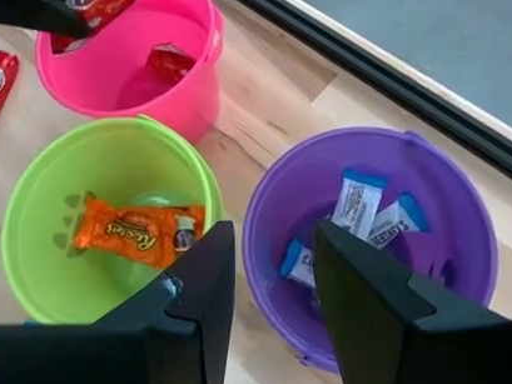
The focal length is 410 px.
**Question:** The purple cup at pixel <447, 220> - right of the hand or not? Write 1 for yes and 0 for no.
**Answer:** 1

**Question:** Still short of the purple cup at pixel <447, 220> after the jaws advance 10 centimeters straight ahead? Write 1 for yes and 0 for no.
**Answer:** 1

